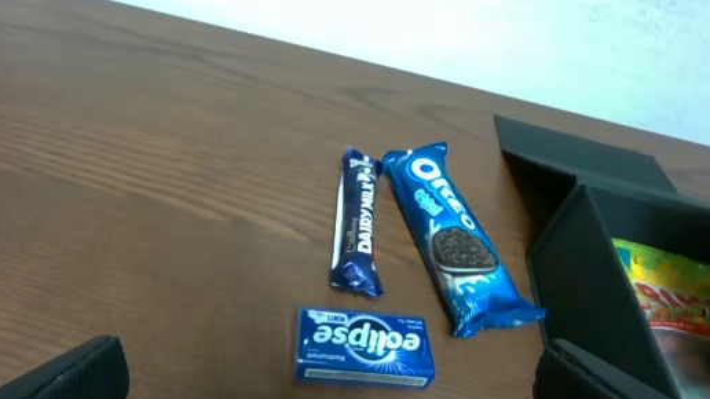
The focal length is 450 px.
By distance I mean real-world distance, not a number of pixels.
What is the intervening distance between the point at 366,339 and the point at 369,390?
1.17 inches

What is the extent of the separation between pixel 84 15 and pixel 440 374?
57.1cm

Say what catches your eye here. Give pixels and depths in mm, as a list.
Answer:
- Dairy Milk bar [357,218]: 318 mm
- blue Eclipse box [365,348]: 245 mm
- Oreo pack [449,231]: 313 mm

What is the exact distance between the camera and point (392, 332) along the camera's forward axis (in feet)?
0.844

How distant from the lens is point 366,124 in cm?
47.4

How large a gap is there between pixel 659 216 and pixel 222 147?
0.342m

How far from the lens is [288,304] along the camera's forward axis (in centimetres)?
28.2

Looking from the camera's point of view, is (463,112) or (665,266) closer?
(665,266)

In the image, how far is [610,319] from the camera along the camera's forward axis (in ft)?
0.822

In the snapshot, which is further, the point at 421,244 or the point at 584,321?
the point at 421,244

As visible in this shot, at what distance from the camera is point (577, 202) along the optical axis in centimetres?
31.9

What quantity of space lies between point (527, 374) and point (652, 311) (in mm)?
97

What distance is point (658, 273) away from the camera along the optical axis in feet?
1.072

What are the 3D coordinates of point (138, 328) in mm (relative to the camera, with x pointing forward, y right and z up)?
(245, -123, -73)

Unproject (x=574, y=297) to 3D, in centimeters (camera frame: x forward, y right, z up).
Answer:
(29.0, 13.9, -6.3)

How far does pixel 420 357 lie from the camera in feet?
0.821

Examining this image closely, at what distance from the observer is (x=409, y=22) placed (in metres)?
0.577

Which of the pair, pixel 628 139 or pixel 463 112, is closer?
pixel 463 112
